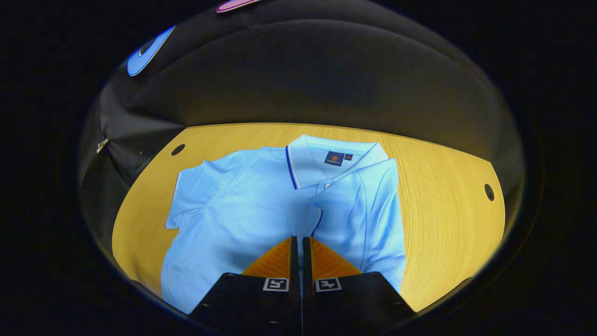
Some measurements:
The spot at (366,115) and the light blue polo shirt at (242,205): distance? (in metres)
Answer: approx 0.279 m
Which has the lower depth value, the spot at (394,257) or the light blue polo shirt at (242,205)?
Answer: The spot at (394,257).
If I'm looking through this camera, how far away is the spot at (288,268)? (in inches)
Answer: It's 3.3 in away.
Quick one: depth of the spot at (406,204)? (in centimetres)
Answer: Roughly 15.8 cm from the viewpoint.
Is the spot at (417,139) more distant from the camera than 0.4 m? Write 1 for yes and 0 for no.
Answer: 0
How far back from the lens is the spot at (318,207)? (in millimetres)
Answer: Its depth is about 176 mm.
